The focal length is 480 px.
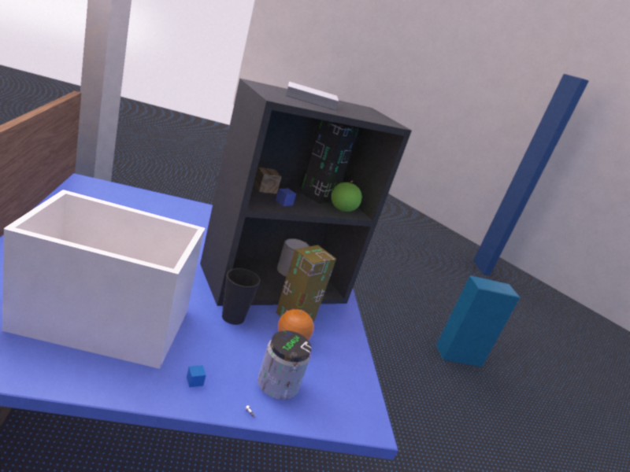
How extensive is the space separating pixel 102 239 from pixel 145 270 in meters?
0.252

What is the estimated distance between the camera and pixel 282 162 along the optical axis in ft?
4.143

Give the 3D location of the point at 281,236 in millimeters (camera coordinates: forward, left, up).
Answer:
(1380, 96, -1)

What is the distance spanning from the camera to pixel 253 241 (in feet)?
4.424

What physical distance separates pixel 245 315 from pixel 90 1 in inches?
54.92

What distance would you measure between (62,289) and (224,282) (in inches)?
14.36

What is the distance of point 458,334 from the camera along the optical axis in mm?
2356

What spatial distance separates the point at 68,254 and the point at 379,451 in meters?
0.676

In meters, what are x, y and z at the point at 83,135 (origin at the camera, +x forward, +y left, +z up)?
(1.976, 0.951, 0.413)

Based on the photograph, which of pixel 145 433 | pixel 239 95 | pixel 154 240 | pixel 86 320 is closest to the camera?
pixel 86 320

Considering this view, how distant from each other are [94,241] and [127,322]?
9.58 inches

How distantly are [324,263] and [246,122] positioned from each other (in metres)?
0.363

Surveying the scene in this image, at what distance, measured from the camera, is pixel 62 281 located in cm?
85.7

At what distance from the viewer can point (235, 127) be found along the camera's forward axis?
1.114 meters

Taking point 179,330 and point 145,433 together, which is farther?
point 145,433

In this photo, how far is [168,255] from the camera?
1.043m

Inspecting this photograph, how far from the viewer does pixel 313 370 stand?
1058 mm

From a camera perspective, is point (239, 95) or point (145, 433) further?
point (145, 433)

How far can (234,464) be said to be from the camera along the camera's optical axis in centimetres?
155.7

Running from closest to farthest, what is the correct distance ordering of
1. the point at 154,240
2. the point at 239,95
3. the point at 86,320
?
1. the point at 86,320
2. the point at 154,240
3. the point at 239,95

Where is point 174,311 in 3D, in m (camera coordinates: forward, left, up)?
(0.923, 0.270, -0.146)

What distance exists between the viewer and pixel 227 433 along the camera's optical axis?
86.7 centimetres
